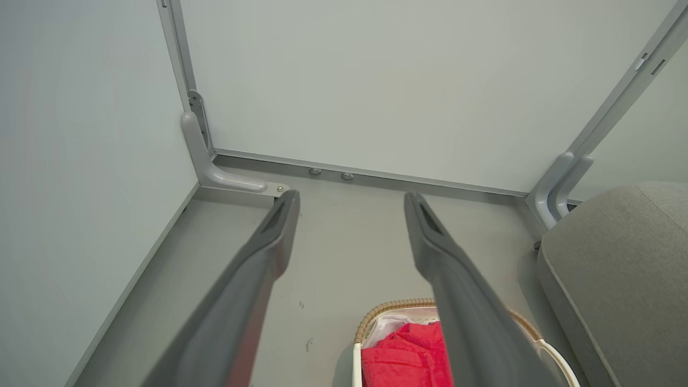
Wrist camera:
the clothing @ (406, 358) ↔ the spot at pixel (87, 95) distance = 55 cm.
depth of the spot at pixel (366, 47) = 57 cm.
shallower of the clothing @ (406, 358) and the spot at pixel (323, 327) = The clothing @ (406, 358).
